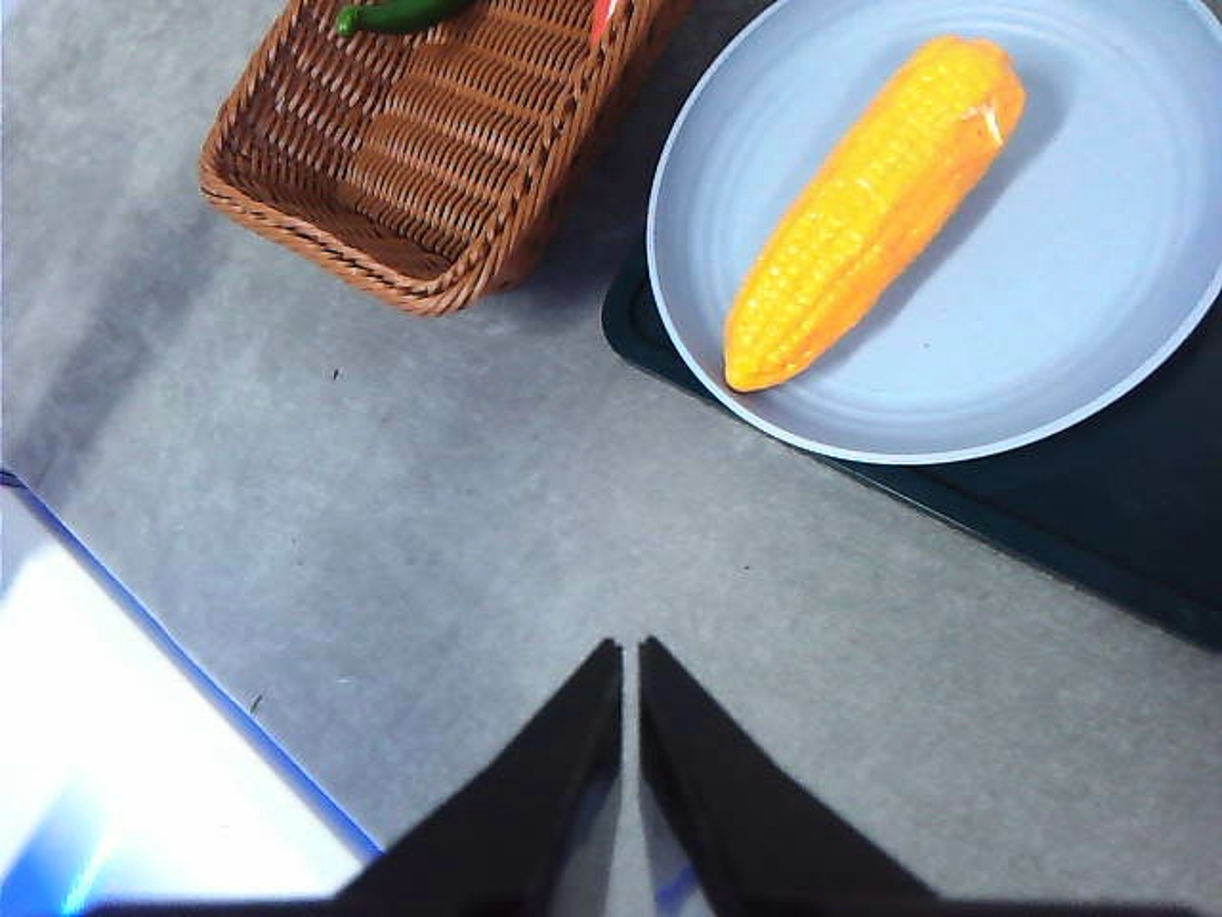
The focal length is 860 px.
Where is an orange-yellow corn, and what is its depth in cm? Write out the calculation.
Location: (940, 123)
Edge pixels: (816, 177), (915, 255)
Size in pixels = √((915 − 816)² + (255 − 177)²) = 126 px
Physical size ≈ 4.2 cm
Distance from the camera = focal length × physical size / size in pixels = 860 × 4.2 / 126 = 28.7 cm
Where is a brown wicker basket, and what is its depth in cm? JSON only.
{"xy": [409, 161], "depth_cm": 42.2}
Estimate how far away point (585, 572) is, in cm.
33.9
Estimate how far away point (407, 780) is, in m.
0.34
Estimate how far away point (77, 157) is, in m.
0.56
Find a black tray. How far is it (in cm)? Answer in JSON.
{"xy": [1114, 501], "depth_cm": 27.1}
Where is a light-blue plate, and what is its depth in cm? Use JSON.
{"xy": [1075, 268], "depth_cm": 28.9}
